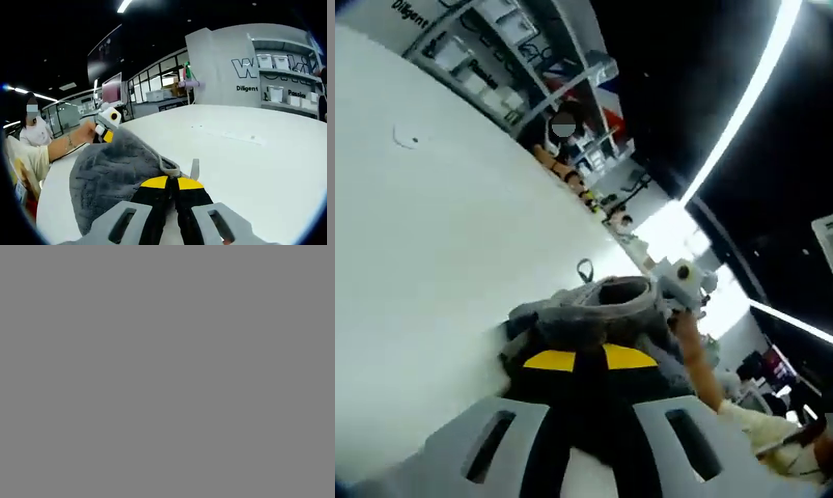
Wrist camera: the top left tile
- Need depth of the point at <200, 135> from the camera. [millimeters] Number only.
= 330
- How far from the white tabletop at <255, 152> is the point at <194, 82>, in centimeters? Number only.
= 230.6
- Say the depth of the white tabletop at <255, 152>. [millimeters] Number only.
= 188
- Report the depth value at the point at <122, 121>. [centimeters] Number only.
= 92.9
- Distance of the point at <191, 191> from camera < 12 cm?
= Yes
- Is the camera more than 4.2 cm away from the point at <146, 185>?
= Yes
